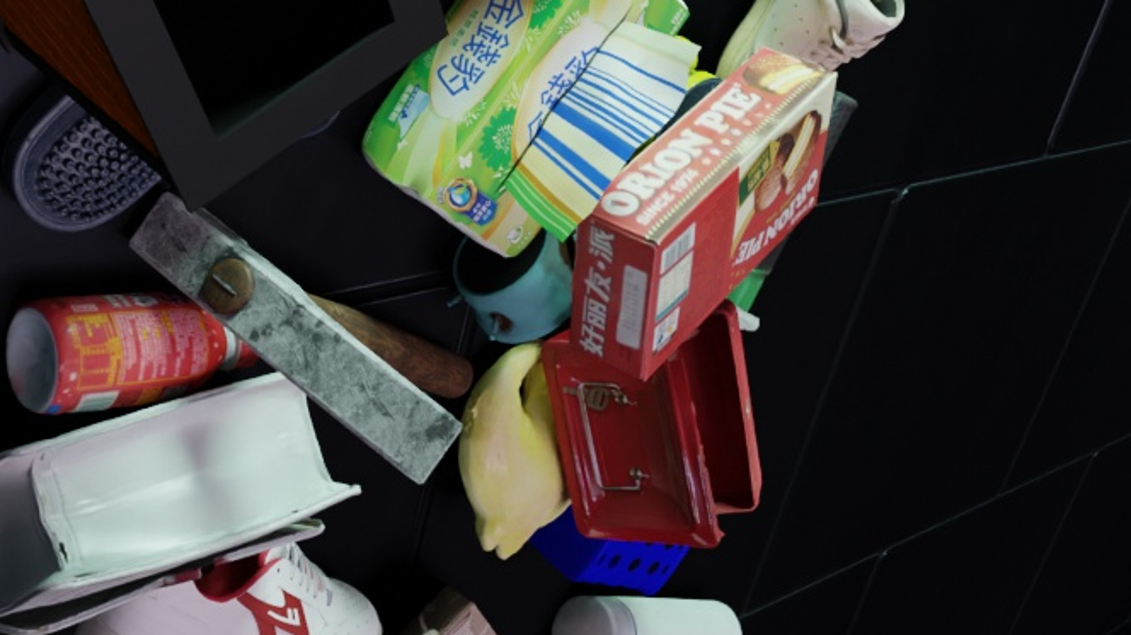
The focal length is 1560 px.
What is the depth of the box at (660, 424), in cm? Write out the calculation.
Endpoints: (684, 341), (719, 544)
Physical span ≈ 14.9 cm
Apparent span = sqrt((719 - 684)^2 + (544 - 341)^2) = 206 px
Distance = focal length * physical span / apparent span = 1560 * 14.9 / 206 = 112.8 cm
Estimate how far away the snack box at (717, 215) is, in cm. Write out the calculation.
Endpoints: (835, 73), (572, 345)
Physical span ≈ 24.6 cm
Apparent span = sqrt((835 - 572)^2 + (345 - 73)^2) = 378 px
Distance = focal length * physical span / apparent span = 1560 * 24.6 / 378 = 101.5 cm
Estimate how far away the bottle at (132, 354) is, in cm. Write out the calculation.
Endpoints: (6, 372), (253, 351)
Physical span ≈ 13.5 cm
Apparent span = sqrt((253 - 6)^2 + (372 - 351)^2) = 248 px
Distance = focal length * physical span / apparent span = 1560 * 13.5 / 248 = 84.9 cm
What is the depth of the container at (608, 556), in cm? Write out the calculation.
Endpoints: (532, 535), (671, 577)
Physical span ≈ 11.7 cm
Apparent span = sqrt((671 - 532)^2 + (577 - 535)^2) = 145 px
Distance = focal length * physical span / apparent span = 1560 * 11.7 / 145 = 125.9 cm
